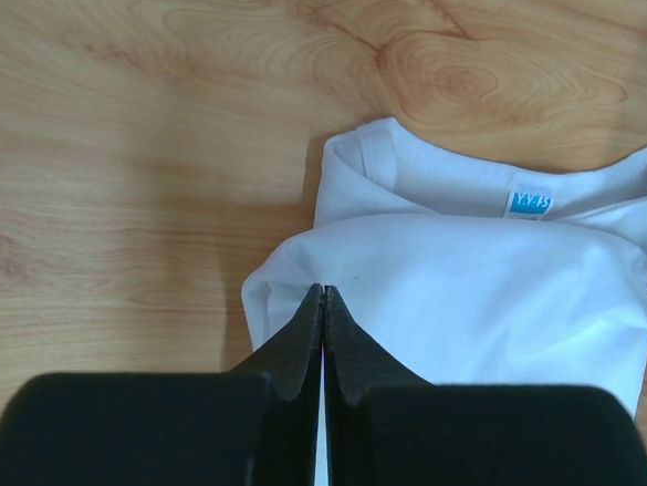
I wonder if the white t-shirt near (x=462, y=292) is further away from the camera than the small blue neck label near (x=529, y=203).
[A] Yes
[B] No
[B] No
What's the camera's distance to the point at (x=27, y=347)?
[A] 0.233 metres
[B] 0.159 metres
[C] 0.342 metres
[B] 0.159 metres
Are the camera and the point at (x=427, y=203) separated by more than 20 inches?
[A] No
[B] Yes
[A] No
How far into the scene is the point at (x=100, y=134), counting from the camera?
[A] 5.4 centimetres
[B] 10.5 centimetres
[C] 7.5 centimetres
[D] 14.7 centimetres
[D] 14.7 centimetres
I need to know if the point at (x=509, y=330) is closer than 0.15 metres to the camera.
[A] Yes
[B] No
[B] No
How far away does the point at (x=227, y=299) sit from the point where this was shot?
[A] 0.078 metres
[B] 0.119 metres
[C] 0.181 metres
[C] 0.181 metres
